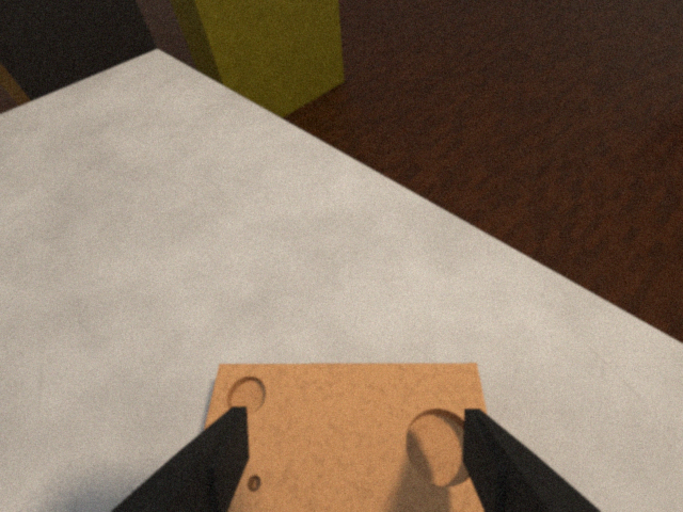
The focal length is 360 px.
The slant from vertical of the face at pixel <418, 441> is 90 degrees.
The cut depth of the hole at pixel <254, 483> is 8 mm.
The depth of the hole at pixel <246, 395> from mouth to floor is 5 mm.
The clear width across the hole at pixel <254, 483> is 5 mm.
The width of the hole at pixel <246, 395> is 16 mm.
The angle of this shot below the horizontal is 53 degrees.
